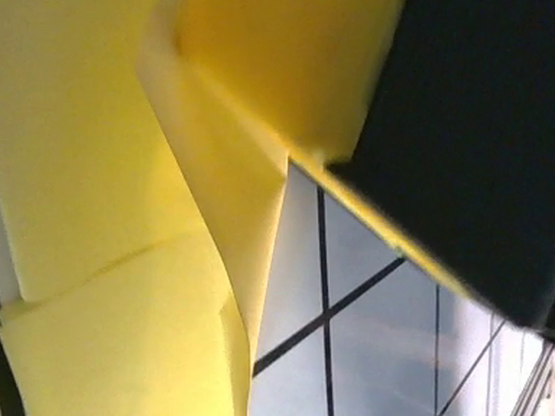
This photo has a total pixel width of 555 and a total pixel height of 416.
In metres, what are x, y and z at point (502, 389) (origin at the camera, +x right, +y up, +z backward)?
(0.164, -0.132, -0.404)

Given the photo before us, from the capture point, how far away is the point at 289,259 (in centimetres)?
15.8

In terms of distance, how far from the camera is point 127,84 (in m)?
0.108

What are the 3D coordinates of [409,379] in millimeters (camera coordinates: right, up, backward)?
(58, -75, -244)

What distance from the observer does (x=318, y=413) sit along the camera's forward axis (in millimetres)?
179

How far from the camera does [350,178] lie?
74mm

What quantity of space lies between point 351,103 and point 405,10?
13 millimetres

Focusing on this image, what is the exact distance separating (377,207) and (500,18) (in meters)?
0.027

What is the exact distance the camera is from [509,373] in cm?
41.7

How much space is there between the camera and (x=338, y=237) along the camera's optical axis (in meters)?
0.180

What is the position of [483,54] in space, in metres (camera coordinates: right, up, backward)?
(0.026, 0.019, -0.071)

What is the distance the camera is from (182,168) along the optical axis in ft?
0.398

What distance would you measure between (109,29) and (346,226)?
0.335ft

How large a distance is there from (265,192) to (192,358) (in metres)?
0.044

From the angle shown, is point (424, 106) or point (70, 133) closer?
point (424, 106)

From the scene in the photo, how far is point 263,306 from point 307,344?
0.028 meters

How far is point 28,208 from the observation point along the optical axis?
0.093 m

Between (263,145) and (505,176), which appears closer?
(505,176)

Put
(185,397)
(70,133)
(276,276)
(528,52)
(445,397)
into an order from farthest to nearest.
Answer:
(445,397), (276,276), (185,397), (70,133), (528,52)

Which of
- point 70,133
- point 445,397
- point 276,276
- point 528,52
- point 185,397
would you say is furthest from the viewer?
point 445,397

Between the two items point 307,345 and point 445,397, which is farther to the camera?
point 445,397

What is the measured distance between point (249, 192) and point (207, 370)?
0.143ft

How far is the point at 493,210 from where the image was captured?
7.4cm
